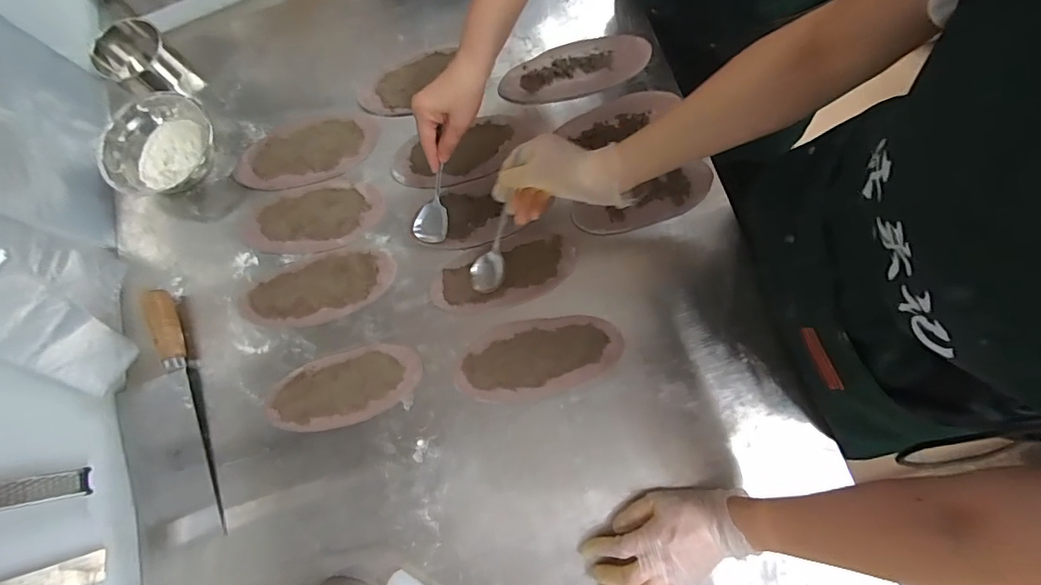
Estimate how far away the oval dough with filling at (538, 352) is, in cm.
56.7
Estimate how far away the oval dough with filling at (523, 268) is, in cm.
59.0
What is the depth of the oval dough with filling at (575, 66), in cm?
66.1
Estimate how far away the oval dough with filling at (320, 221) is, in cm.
62.5
